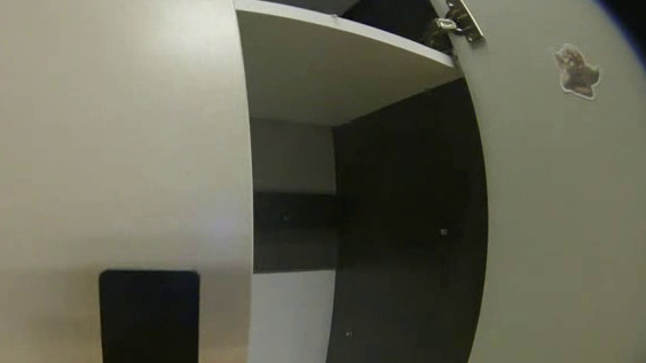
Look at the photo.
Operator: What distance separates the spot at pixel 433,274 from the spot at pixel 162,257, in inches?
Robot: 11.1 inches
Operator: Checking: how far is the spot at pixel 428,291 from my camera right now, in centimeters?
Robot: 35.0 centimeters
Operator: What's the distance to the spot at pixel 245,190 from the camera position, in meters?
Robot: 0.175 meters
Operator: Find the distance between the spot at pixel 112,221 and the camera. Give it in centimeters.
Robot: 13.9 centimeters
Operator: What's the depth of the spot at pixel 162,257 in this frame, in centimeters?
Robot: 14.8 centimeters
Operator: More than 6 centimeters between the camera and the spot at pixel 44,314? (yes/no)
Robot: yes
